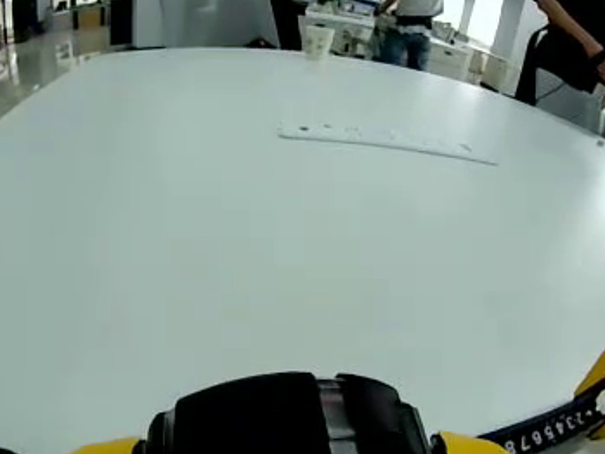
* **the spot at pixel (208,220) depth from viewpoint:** 27.4 cm.
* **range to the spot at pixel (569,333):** 22.4 cm.
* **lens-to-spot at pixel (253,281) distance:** 22.9 cm.
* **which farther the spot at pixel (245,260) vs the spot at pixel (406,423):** The spot at pixel (245,260).
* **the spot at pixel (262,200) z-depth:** 30.5 cm.
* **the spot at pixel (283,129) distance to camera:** 43.9 cm.
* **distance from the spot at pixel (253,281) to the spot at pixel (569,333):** 24.6 cm.
